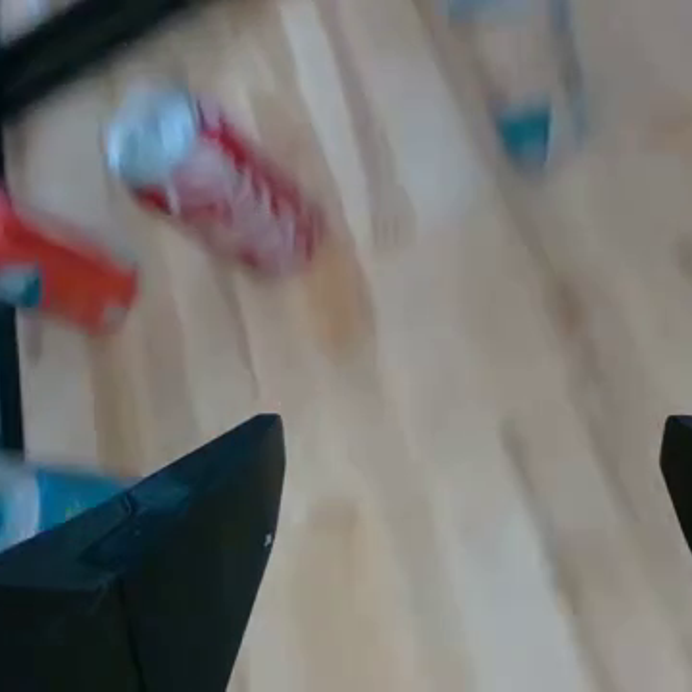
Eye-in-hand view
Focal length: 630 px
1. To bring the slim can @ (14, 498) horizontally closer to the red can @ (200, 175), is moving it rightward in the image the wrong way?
no
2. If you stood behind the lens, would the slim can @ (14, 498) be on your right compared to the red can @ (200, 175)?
no
